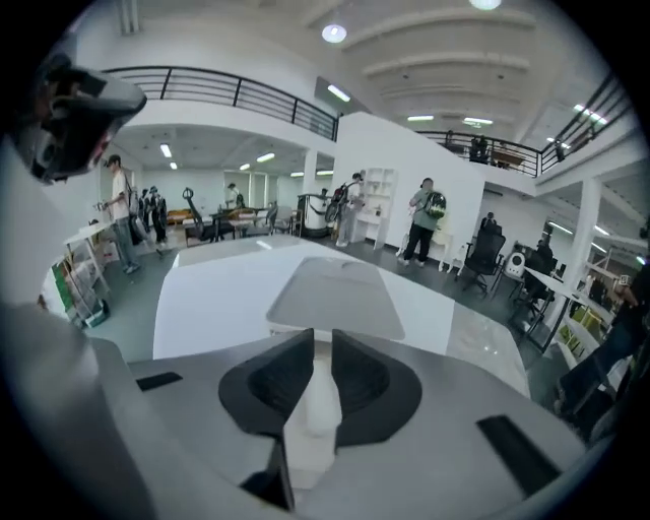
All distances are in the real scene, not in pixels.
distance from the point at <208, 314> to the point at <419, 208> ... 327 cm.
3D distance between the point at <409, 223> and the point at <452, 196> ... 113 cm.
estimated 3D distance, the point at <377, 164> to the point at <217, 142> ... 459 cm.
